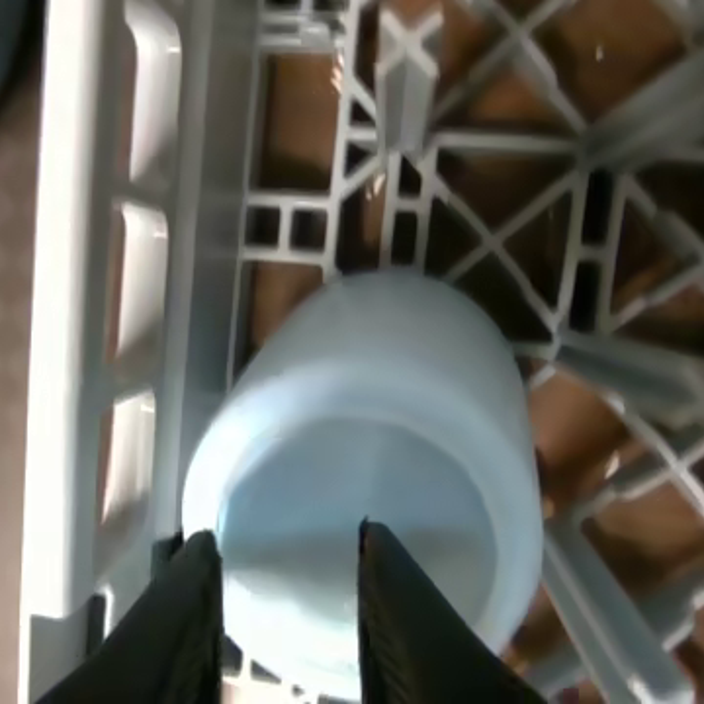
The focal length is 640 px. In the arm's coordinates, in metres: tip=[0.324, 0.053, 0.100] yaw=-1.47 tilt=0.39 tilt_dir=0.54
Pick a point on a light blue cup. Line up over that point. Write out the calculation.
Light blue cup: at (362, 450)
Going straight down, the gripper lands at: (277, 574)
Error right in the picture ~ 0.012 m
Error up in the picture ~ 0.020 m
Picture right, in the arm's axes = (cos(yaw), sin(yaw)) = (cos(-1.47), sin(-1.47)) = (0.101, -0.995)
Picture up, in the arm's axes = (-sin(yaw), cos(yaw)) = (0.995, 0.101)
Move = error right * picture right + error up * picture up = 0.012 * (0.101, -0.995) + 0.020 * (0.995, 0.101) = (0.021, -0.010) m
Target = tip + move = (0.324, 0.053) + (0.021, -0.010) = (0.345, 0.043) m
Length of the move = sqrt(0.021**2 + (-0.010)**2) = 0.023 m
Already lined up (within 0.02 m)? 0.023 >= 0.02, so no
